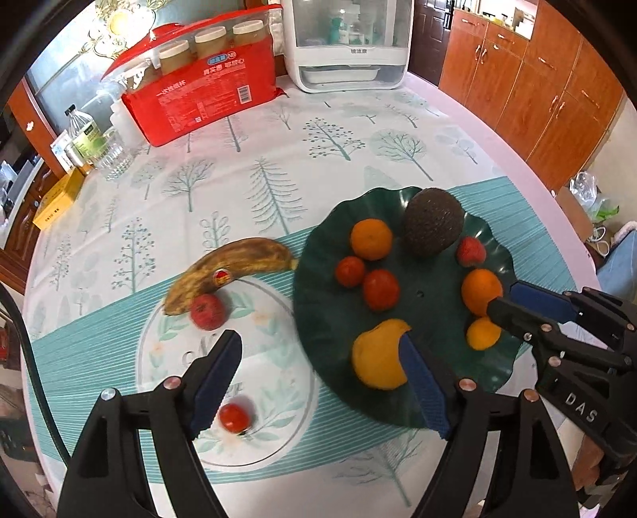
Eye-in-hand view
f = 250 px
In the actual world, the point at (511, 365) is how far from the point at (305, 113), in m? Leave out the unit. 0.477
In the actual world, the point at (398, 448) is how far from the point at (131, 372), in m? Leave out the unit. 0.290
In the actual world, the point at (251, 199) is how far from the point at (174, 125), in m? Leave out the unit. 0.275
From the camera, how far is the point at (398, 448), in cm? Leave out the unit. 16.9
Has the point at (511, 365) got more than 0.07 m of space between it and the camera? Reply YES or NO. YES
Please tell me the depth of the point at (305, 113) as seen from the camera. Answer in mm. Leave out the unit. 378
